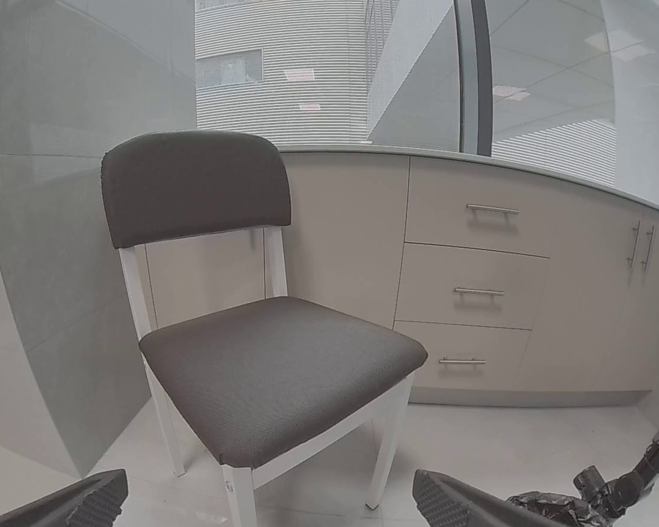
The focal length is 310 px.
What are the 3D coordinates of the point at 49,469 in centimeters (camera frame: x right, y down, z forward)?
(-75.1, 54.1, 49.2)

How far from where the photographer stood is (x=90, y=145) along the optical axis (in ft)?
2.05

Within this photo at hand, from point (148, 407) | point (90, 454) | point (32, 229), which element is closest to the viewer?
point (32, 229)

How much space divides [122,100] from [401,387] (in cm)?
102.8

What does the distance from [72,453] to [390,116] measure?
160.5 cm

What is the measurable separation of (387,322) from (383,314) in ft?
0.10

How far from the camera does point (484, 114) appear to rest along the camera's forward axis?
117.4 centimetres

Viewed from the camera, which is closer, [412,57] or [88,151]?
[88,151]

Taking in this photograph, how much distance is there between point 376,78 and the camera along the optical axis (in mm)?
1261

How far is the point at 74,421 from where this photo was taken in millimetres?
523

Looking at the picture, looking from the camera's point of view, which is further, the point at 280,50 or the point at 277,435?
the point at 280,50

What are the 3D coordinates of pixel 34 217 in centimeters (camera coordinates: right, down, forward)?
(-58.8, -12.7, 46.0)

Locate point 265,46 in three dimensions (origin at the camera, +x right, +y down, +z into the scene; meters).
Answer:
(-0.235, -0.965, 1.232)

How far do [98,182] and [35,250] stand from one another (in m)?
0.28

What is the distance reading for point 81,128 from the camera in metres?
0.59

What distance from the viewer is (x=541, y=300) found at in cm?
87.1

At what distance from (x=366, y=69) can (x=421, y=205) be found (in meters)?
0.81

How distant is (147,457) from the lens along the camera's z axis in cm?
64.2

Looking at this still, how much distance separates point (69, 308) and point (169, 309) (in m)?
0.35

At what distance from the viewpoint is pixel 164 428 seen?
21.99 inches

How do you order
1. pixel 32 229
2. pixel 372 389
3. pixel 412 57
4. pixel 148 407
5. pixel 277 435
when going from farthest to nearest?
pixel 412 57 > pixel 148 407 > pixel 32 229 > pixel 372 389 > pixel 277 435

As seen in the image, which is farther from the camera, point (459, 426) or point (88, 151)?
point (459, 426)

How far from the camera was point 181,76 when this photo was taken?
1.11 m
